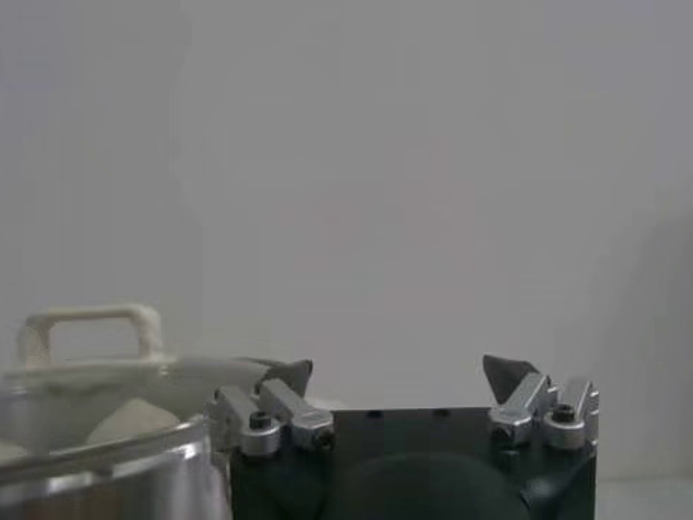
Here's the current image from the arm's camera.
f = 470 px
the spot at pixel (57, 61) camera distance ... 71 centimeters
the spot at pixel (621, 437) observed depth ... 60 centimeters
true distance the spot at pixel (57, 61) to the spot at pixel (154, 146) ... 19 centimeters
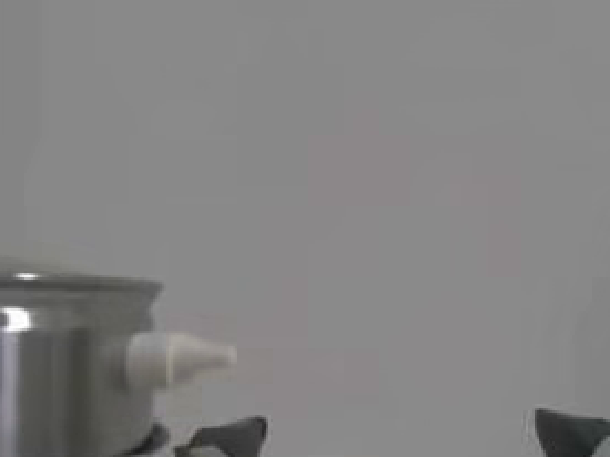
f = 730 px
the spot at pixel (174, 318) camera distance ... 66 centimeters
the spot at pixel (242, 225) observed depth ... 67 centimeters
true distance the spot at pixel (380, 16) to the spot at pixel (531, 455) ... 42 centimeters
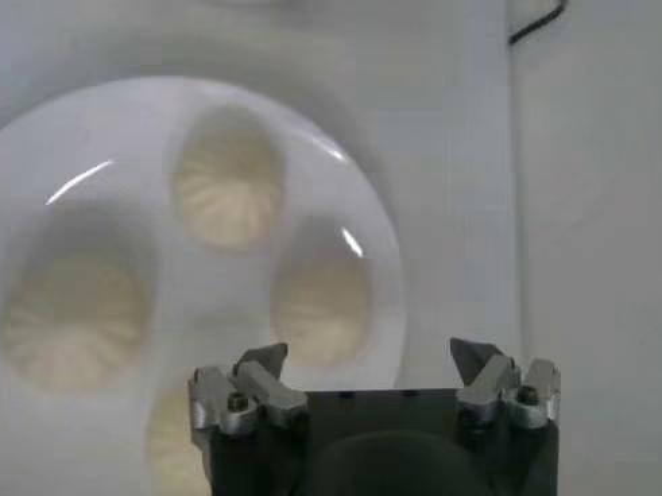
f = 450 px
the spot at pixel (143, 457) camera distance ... 30 centimeters
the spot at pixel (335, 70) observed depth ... 38 centimeters
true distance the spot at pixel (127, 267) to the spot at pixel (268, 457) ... 22 centimeters
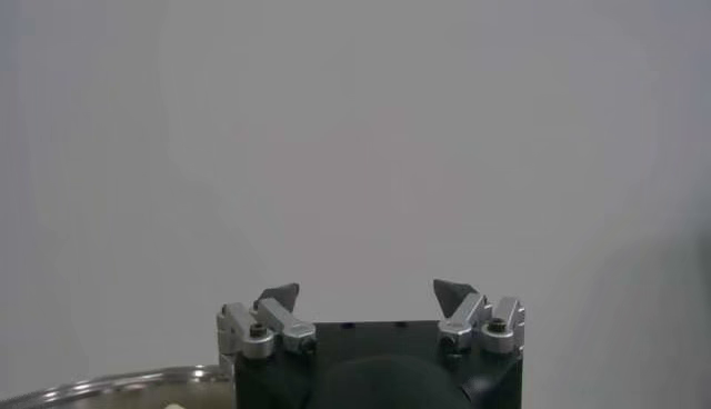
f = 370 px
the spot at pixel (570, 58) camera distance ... 66 centimeters
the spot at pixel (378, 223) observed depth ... 65 centimeters
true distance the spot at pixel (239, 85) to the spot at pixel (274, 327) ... 66 centimeters
